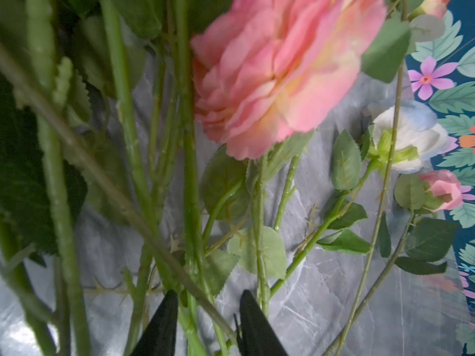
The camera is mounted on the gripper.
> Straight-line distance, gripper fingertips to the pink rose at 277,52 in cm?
9.7 centimeters
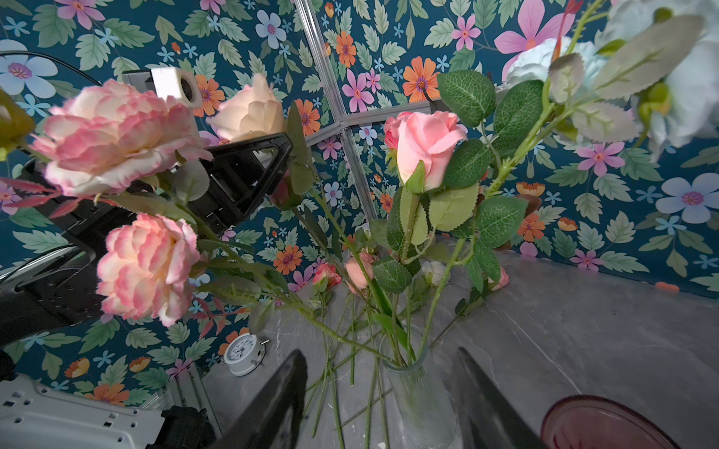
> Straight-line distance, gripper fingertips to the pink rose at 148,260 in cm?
14.2 centimeters
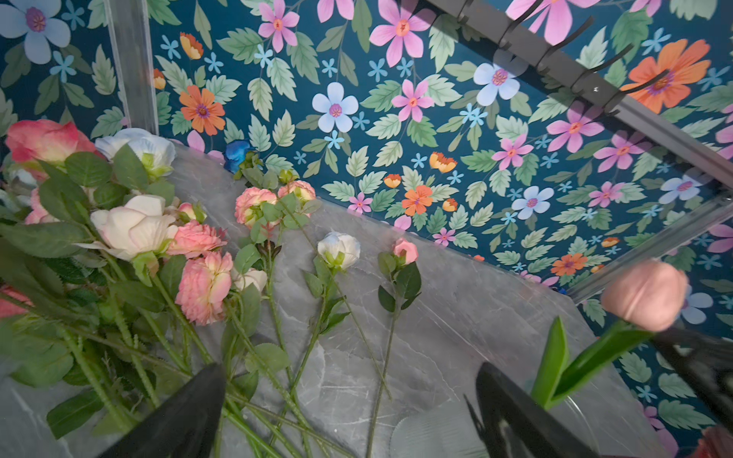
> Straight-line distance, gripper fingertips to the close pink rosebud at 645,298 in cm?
16.3 centimeters
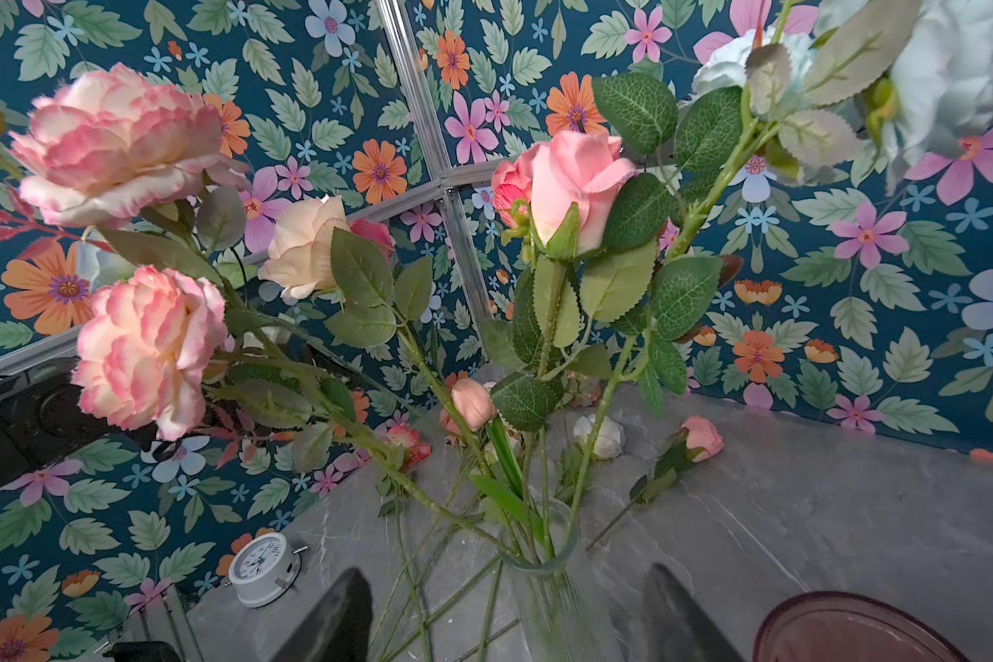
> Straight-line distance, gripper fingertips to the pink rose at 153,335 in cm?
16.4 centimeters
